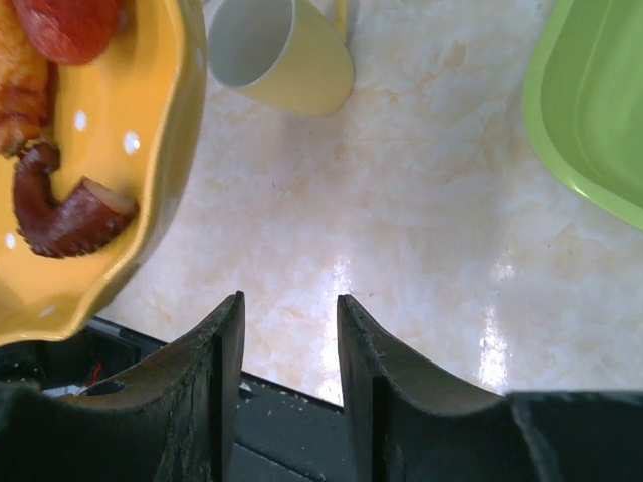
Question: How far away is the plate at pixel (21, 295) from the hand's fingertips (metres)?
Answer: 0.117 metres

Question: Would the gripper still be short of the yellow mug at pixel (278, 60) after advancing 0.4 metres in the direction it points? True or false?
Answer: false

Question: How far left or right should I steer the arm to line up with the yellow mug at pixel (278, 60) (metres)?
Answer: left by 0.010 metres

